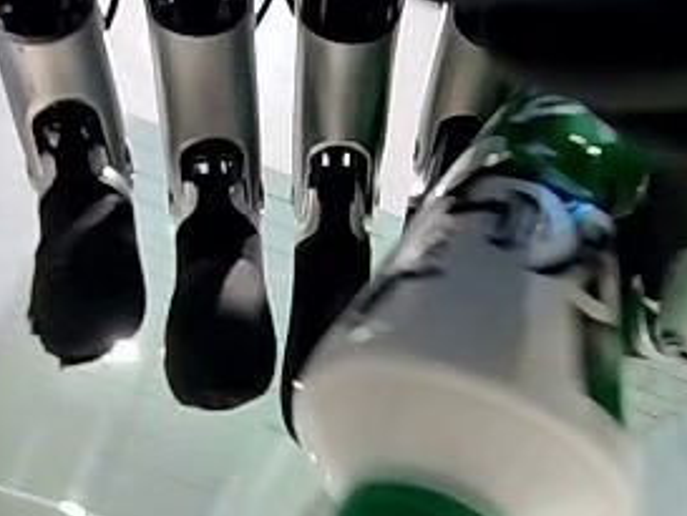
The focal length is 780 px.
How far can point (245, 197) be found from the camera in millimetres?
136

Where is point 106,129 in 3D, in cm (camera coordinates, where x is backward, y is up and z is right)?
(-12.5, 2.1, -3.9)

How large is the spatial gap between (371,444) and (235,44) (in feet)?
0.21

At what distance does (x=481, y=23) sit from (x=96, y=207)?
0.07 meters

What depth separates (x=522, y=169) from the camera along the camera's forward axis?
122 mm

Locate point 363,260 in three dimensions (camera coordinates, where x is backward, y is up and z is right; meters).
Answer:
(-0.133, -0.001, 0.003)

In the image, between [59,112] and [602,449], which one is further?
[59,112]

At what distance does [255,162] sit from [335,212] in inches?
0.75

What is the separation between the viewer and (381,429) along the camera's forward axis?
98mm

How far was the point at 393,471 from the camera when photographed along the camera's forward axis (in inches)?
3.90

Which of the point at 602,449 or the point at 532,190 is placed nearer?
the point at 602,449

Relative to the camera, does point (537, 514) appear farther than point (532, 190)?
No

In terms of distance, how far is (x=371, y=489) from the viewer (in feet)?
0.32

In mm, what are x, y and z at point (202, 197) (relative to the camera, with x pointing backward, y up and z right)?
(-133, 10, -25)

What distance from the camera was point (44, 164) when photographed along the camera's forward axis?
123mm

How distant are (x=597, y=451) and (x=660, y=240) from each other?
34 millimetres

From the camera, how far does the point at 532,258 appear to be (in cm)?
10.8

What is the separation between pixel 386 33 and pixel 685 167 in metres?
0.06

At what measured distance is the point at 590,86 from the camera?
6.9 cm

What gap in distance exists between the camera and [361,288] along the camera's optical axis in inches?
4.86
